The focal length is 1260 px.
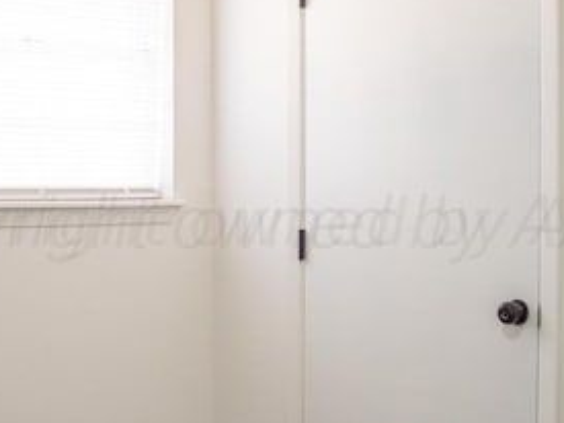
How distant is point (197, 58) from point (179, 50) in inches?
3.4

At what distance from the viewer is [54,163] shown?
3995mm

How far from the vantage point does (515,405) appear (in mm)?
3585

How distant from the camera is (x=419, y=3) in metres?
3.79

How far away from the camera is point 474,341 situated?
368 cm

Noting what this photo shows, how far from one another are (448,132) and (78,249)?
1.22 meters

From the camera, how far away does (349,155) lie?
398 cm

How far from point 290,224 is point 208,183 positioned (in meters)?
0.42

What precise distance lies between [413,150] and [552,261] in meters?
0.56

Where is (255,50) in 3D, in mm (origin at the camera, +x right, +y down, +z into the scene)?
(-91, -540, 4252)

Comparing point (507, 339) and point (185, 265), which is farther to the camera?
point (185, 265)

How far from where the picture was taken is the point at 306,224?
13.5 ft

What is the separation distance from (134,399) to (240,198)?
0.77 metres

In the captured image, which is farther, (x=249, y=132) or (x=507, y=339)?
(x=249, y=132)

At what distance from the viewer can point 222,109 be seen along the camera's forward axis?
4370 millimetres

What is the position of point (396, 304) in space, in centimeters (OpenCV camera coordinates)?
(34, 28, 387)

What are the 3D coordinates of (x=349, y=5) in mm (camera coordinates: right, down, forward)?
(207, -639, 3971)

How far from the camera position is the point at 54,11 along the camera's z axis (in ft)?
13.1

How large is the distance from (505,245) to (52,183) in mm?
1416

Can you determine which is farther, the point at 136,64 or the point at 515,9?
the point at 136,64

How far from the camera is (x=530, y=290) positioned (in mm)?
3565
